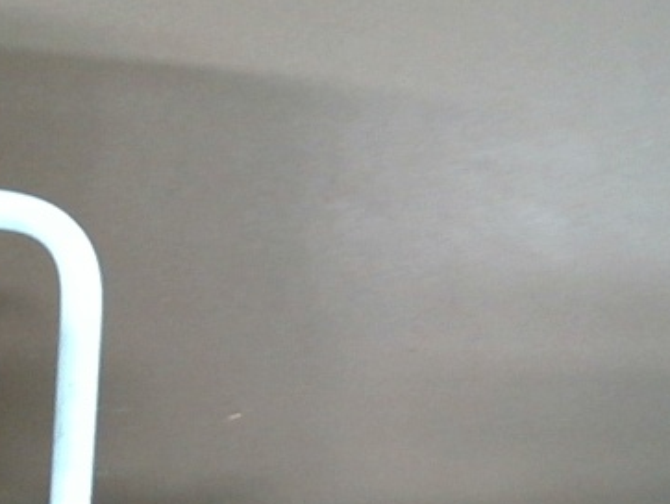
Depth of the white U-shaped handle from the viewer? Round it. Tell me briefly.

The white U-shaped handle lies at roughly 13 centimetres from the camera.

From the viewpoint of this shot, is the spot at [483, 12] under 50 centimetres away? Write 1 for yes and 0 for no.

1

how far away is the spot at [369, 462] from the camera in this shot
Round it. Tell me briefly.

The z-distance from the camera to the spot at [369, 462] is 29 centimetres.

